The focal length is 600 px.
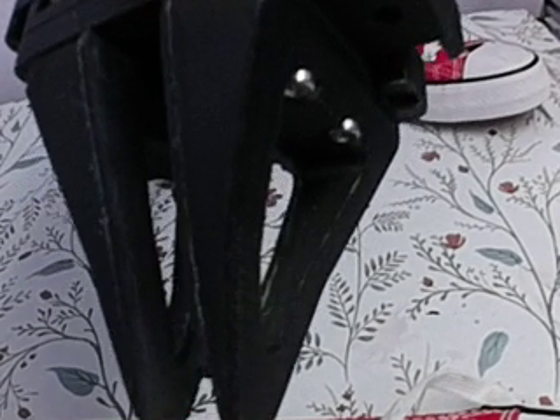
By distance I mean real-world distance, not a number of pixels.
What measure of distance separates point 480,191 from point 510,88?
0.074m

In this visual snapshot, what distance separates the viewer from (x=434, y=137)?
37.8 centimetres

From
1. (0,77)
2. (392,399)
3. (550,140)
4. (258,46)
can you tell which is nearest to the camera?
(258,46)

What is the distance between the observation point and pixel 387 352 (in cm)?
25.0

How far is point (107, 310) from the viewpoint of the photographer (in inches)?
4.15

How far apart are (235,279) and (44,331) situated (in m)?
0.237

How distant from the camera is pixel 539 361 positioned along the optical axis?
228mm

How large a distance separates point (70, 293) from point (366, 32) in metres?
0.259

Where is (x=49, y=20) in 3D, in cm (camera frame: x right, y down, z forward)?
(-5.0, -4.2, 11.9)

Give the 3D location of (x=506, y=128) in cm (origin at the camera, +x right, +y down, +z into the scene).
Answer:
(14.9, -5.4, 37.2)

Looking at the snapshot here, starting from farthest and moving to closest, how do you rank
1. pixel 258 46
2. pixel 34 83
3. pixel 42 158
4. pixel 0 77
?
pixel 0 77 → pixel 42 158 → pixel 34 83 → pixel 258 46

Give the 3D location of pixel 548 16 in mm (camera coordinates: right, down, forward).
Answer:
(294, -214, 589)

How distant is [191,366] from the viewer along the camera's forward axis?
10.4cm

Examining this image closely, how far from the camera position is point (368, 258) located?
0.985 feet

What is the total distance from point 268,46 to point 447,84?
0.965 feet

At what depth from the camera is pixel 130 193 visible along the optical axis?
0.107m

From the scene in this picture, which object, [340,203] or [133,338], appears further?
[340,203]

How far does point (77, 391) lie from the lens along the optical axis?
0.863 feet

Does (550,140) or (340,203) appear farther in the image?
(550,140)

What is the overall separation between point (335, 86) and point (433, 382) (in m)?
0.156

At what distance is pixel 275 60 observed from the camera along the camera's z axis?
9.8 centimetres

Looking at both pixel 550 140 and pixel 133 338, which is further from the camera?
pixel 550 140

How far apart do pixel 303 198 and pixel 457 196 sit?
21.4 centimetres
